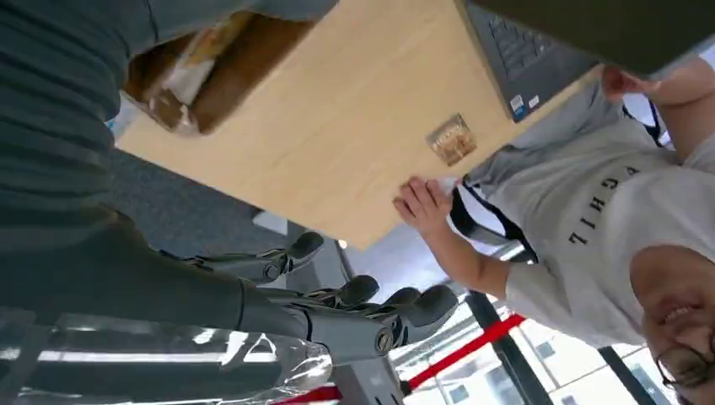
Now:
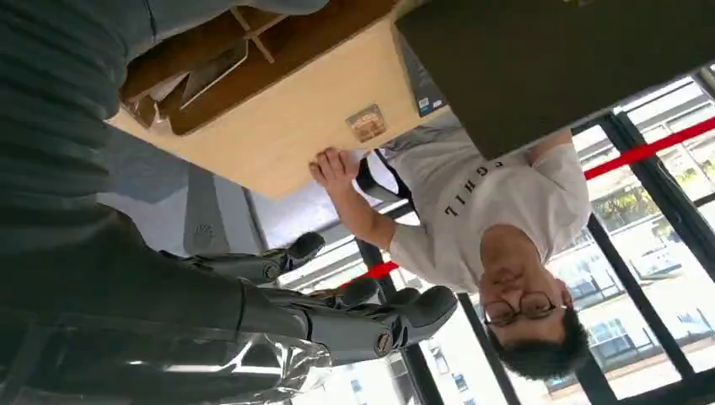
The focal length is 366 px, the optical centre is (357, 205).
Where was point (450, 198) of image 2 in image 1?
[573, 223]
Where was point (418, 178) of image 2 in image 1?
[527, 207]
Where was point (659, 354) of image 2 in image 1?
out of view
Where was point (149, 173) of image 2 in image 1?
[253, 250]
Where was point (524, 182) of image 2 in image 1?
[675, 186]
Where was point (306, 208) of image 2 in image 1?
[407, 271]
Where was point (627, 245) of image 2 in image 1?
out of view
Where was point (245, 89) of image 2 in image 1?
[274, 56]
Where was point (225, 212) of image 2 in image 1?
[322, 278]
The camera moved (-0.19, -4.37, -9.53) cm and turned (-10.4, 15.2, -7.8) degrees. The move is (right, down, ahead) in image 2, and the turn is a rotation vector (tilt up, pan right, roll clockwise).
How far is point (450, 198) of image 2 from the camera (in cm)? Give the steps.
Match in image 1: (573, 223)
Lens distortion: small
With the camera's turn undone = (573, 223) rotated by (10.4, -15.2, 7.8) degrees = (458, 178)
Shift in y = 178 - 198 = -20 px
Pixels from centre = 178 - 205 = -27 px
Depth = (focal length × move down - pixels from centre × move ahead) / shift = (366 × (-4.37) - (-27) × (-9.53)) / (-20) = (-1599.42 - 257.31) / (-20) = -1856.73 / (-20) = 92.8 cm
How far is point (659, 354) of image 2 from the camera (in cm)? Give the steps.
Match in image 1: out of view, so can't triangulate
Depth ≈ 279.2 cm
